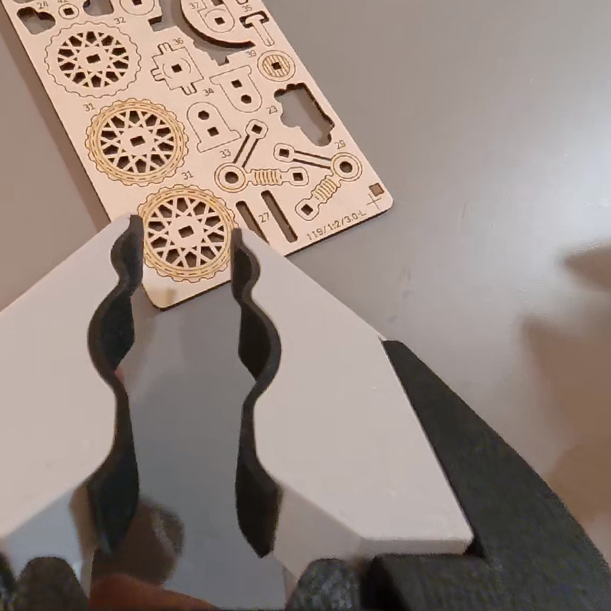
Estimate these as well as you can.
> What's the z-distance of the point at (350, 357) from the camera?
approximately 9.4 centimeters
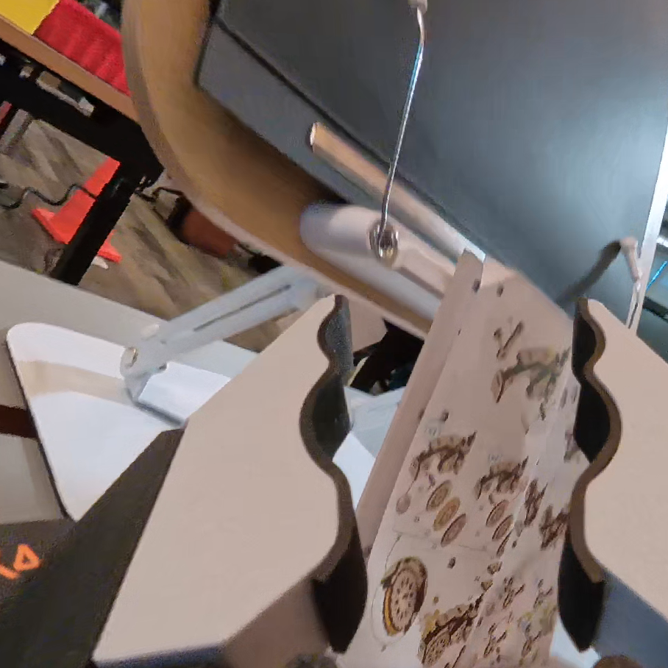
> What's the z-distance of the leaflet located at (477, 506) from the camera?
approximately 22.4 centimeters
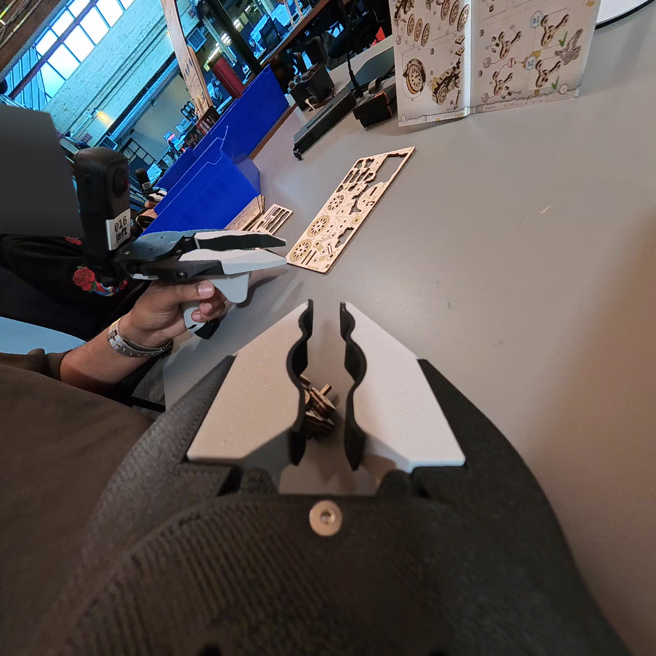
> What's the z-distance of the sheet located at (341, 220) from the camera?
approximately 30.4 centimeters
